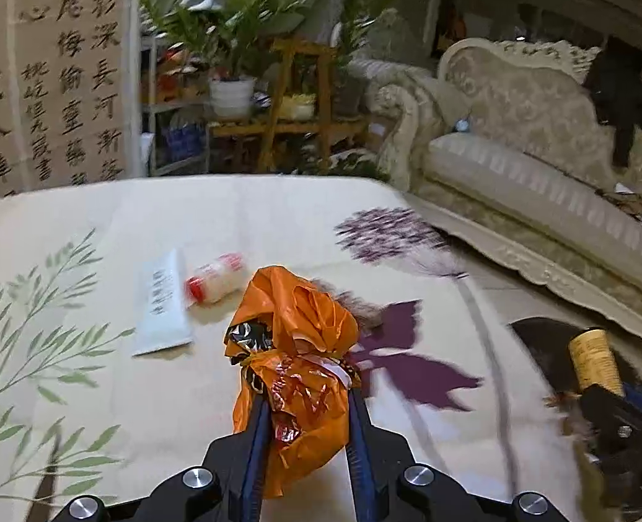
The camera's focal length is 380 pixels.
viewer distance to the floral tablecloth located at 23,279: 23.8 cm
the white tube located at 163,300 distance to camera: 22.9 cm
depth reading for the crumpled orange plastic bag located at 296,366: 11.8 cm
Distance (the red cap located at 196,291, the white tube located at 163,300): 2.2 cm
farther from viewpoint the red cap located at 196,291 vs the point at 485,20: The point at 485,20
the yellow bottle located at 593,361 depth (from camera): 16.0 cm
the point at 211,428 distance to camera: 17.0 cm
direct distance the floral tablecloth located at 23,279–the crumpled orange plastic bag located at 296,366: 26.3 cm
